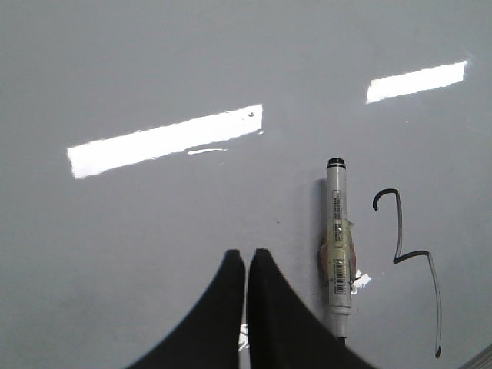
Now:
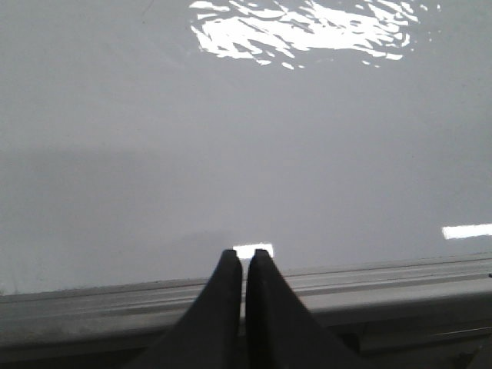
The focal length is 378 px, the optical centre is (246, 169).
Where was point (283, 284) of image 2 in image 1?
on the gripper
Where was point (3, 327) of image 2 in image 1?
out of view
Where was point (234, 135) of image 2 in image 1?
out of view
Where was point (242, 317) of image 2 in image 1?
on the gripper
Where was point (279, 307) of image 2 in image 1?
on the gripper
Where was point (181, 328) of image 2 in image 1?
on the gripper
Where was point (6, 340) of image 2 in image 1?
out of view
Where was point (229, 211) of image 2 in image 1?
out of view
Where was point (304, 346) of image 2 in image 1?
on the gripper
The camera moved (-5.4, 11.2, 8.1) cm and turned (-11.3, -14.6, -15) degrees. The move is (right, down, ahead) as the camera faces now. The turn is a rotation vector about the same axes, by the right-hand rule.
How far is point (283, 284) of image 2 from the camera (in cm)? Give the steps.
Same point in image 1: it moves with the camera, so can't triangulate
Depth by eye ≈ 9.2 cm
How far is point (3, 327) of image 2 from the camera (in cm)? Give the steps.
Same point in image 1: out of view, so can't triangulate
Depth by eye ≈ 13.9 cm
